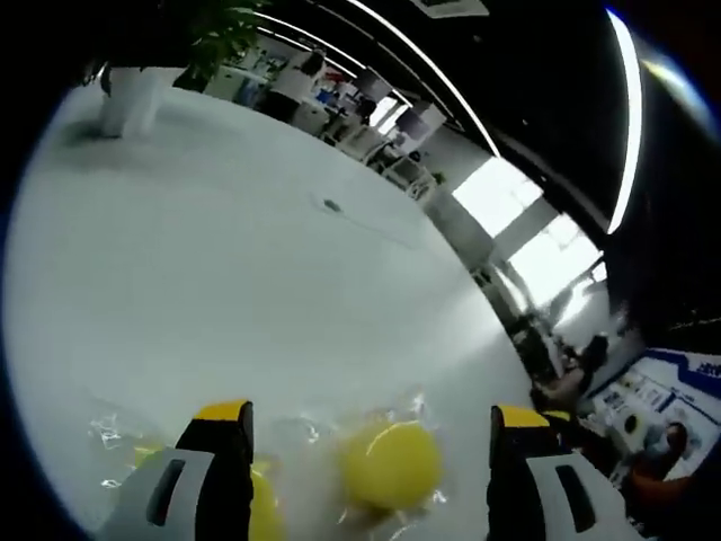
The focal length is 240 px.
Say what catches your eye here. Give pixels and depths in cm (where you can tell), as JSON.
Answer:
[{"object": "clear plastic bag", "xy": [321, 434]}, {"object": "round silicone block", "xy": [390, 463], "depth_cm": 13.4}]

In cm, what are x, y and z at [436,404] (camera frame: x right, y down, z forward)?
(8.1, 14.0, 27.5)

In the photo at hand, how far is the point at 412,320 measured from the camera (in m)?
0.36

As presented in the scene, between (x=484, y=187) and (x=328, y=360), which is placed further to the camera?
(x=484, y=187)

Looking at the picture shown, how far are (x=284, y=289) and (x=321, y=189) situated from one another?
310 millimetres

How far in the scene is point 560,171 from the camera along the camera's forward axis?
2684 mm

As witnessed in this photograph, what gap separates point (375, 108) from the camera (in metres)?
2.10

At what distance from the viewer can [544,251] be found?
3.64 metres

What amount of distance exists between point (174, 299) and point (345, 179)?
583mm

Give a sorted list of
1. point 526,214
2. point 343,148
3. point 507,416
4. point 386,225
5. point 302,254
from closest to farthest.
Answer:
point 507,416, point 302,254, point 386,225, point 343,148, point 526,214

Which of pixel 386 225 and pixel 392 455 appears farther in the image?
pixel 386 225

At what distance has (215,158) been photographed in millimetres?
278

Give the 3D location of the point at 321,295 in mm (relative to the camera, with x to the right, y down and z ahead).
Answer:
(-57, 2, 264)

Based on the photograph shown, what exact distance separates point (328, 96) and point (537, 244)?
17.158ft

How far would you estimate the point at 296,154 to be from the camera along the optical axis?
51.2 cm

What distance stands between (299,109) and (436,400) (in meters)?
3.01

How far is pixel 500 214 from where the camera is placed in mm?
4269

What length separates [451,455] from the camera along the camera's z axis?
0.23 m
